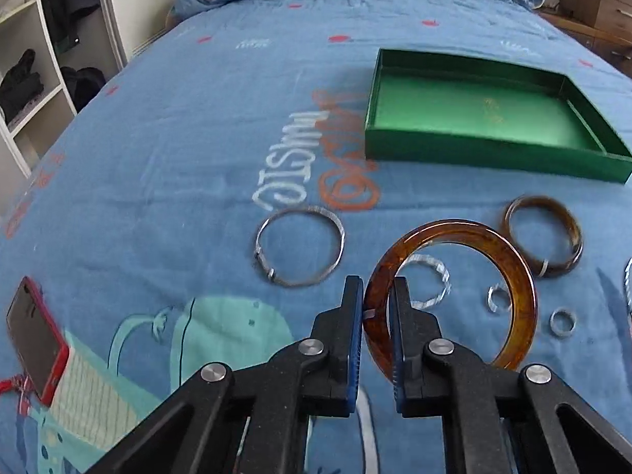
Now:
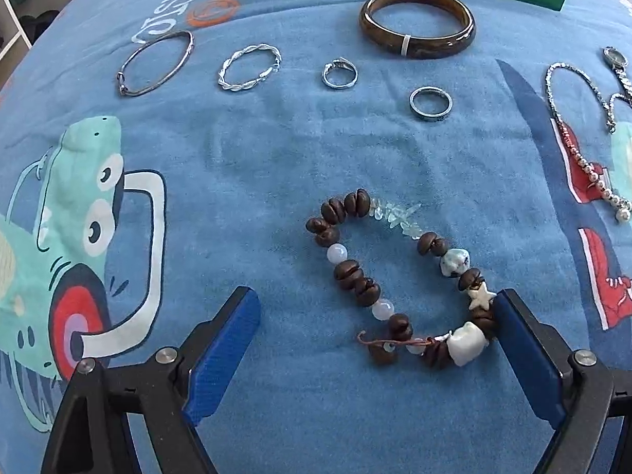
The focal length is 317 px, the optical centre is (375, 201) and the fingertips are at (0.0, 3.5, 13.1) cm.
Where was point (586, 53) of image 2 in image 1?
out of view
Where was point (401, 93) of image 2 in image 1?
[542, 314]
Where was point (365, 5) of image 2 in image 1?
[504, 218]
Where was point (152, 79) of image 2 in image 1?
[305, 271]
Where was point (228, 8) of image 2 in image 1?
[366, 192]
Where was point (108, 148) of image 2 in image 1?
[276, 345]
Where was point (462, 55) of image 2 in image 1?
[576, 269]
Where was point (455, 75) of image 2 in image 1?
[574, 292]
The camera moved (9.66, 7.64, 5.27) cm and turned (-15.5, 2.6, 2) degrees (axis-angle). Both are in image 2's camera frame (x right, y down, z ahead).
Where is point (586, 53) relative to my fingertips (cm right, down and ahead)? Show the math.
Match in image 1: out of view, so can't triangulate
Depth by eye: about 19.1 cm
Right of the camera: about 16.9 cm
Down from the camera: about -11.9 cm
From the fingertips = (right, down, depth) - fingertips = (16.9, -11.9, 19.1) - (0.0, 3.5, 13.1) = (16.9, -15.4, 6.0) cm
Between the fingers? no
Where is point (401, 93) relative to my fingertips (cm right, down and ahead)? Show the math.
Match in image 1: (542, 314)
Lens distortion: too large to triangulate
Depth by eye: about 15.4 cm
Right of the camera: about 1.3 cm
Down from the camera: about -5.5 cm
From the fingertips = (right, down, depth) - fingertips = (1.3, -5.5, 15.4) - (0.0, 3.5, 13.1) = (1.3, -9.0, 2.3) cm
Between the fingers? no
